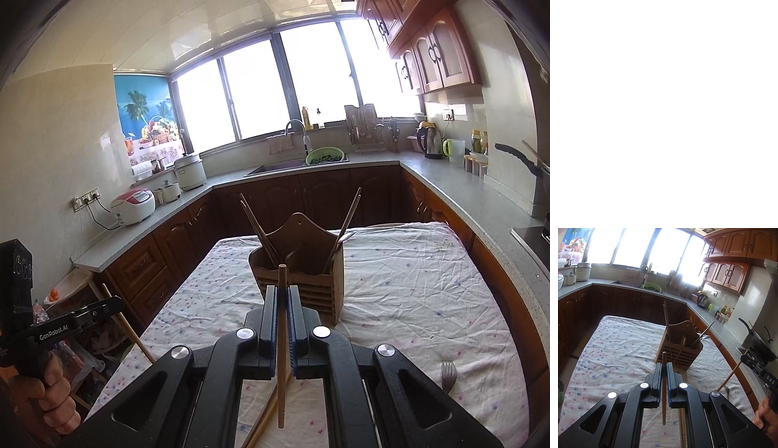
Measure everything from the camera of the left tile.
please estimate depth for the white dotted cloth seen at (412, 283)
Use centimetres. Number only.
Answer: 37.6
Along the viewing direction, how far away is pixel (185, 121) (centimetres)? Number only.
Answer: 213.6
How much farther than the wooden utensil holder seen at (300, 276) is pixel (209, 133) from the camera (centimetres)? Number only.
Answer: 185.7
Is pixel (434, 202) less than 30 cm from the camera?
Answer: no
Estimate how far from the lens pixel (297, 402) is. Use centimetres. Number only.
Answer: 23.4
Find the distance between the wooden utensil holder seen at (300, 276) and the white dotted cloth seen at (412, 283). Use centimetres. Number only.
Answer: 25.5
